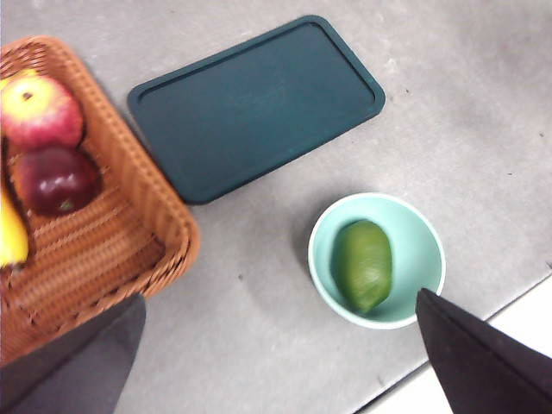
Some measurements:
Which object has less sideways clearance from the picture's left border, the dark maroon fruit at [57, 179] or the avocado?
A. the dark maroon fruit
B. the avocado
A
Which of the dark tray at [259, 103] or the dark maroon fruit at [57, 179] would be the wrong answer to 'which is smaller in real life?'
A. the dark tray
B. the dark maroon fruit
A
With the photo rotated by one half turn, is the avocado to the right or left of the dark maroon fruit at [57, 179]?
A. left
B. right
A
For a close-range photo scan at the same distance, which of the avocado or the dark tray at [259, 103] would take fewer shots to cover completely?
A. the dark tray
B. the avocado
B
